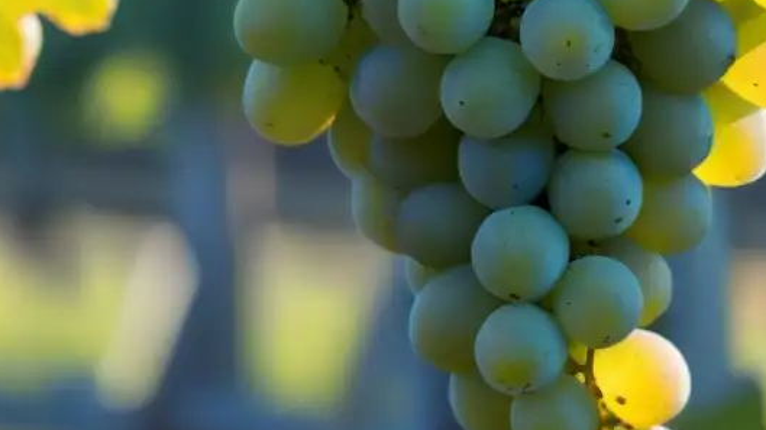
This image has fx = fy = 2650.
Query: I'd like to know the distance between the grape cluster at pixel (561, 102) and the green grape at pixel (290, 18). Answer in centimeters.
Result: 4.8 centimeters.
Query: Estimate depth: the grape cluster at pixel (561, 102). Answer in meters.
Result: 0.408 meters.
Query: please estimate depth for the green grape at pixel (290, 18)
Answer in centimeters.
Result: 42.3 centimeters.
